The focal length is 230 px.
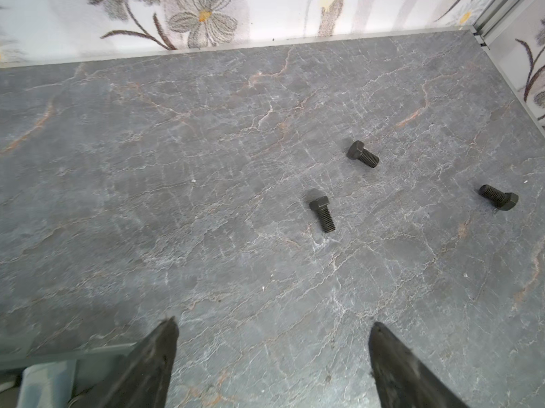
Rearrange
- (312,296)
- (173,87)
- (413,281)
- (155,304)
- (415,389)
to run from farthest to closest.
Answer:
1. (173,87)
2. (413,281)
3. (312,296)
4. (155,304)
5. (415,389)

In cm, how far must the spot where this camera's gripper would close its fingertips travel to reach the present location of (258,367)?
17.3

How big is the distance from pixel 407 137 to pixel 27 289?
0.499 meters

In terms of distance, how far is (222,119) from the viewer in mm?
315

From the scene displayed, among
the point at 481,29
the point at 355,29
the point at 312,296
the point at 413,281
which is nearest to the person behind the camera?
the point at 312,296

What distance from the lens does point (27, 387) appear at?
0.525 feet

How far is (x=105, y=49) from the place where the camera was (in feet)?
1.097

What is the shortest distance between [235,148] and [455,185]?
1.065ft

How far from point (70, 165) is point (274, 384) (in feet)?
1.049

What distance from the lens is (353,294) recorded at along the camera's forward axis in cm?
26.7

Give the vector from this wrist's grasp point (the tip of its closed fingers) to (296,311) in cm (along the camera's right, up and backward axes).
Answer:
(2.8, -6.1, -15.8)

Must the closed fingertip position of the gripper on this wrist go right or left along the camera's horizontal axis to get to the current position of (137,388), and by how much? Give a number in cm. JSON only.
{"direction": "left", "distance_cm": 4.0}

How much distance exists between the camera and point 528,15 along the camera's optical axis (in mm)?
442

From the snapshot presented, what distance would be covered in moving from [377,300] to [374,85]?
31.4cm

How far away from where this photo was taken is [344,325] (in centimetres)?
25.6

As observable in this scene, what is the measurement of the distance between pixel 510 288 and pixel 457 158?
18.0 cm

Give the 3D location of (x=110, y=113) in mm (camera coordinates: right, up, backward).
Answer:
(-209, 110, -294)

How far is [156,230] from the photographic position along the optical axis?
0.847 feet

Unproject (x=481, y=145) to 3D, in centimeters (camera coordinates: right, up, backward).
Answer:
(34.1, 9.0, -36.9)

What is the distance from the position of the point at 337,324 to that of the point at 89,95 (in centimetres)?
40.7

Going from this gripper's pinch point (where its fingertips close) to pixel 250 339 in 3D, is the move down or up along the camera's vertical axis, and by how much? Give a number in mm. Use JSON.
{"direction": "down", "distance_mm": 82}

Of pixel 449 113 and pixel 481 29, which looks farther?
pixel 481 29

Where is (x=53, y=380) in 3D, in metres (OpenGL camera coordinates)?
(-0.174, -0.131, -0.183)

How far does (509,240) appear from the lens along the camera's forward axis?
0.321 metres

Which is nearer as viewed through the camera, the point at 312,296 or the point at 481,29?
the point at 312,296

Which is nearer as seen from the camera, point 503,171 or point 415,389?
point 415,389

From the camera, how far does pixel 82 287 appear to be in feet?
0.758
